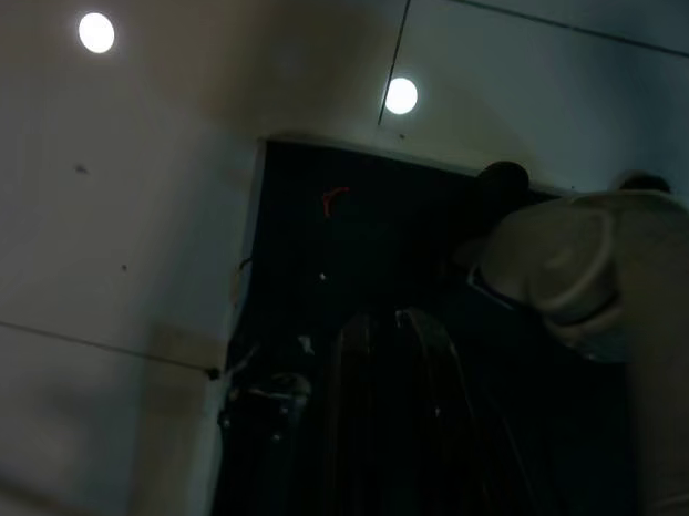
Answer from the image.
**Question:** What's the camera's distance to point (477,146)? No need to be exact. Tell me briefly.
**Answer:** 23 inches.

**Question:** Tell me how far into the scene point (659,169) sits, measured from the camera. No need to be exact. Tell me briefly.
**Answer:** Around 23 inches.

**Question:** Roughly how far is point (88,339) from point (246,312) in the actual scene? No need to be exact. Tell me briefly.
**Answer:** About 10 inches.

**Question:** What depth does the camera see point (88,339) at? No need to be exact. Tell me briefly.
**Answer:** About 25 inches from the camera.

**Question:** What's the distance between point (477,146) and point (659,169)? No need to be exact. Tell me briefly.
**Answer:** Best guess: 10 inches.

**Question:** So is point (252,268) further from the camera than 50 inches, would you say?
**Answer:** No.

